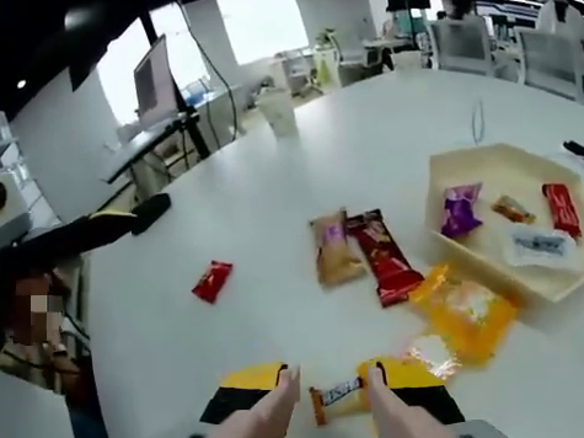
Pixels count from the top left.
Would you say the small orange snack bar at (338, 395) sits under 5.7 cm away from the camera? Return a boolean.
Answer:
False
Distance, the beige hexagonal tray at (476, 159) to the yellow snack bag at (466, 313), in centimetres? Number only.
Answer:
19.5
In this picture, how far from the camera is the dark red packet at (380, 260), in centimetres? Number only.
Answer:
19.2
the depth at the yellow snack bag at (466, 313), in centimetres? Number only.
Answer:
13.1
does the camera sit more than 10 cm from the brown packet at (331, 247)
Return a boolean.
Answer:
True
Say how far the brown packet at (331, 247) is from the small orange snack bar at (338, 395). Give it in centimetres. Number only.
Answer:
11.8
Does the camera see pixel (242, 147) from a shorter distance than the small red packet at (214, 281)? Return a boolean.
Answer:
False
